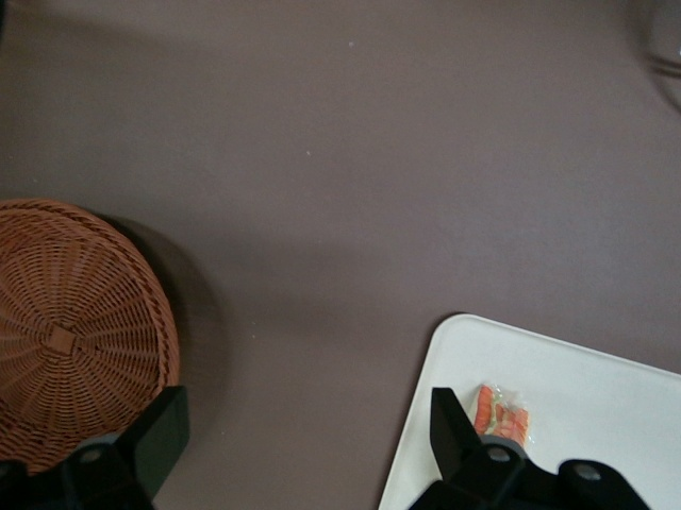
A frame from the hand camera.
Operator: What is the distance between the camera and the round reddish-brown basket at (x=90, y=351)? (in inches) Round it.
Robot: 17
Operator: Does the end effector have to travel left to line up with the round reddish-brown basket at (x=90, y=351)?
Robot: Yes.
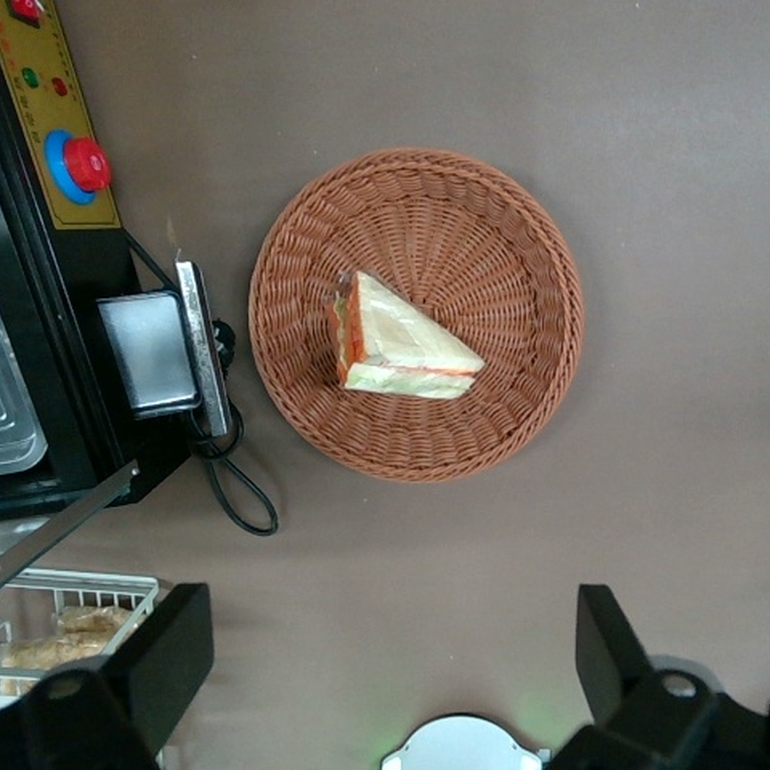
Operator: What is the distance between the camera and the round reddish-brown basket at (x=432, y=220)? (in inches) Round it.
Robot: 22
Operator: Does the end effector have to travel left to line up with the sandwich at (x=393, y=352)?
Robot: Yes.
